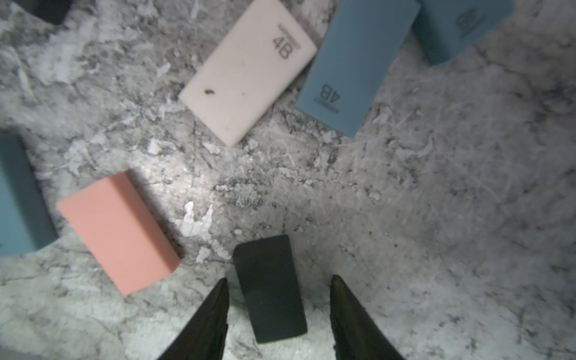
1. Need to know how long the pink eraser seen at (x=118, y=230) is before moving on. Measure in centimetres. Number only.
4.4
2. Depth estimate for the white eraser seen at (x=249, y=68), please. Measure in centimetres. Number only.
6.9
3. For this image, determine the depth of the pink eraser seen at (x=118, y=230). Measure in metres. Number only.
0.080
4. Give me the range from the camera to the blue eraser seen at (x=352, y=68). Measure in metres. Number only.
0.071
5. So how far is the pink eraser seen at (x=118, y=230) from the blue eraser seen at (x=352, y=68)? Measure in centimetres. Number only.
10.5
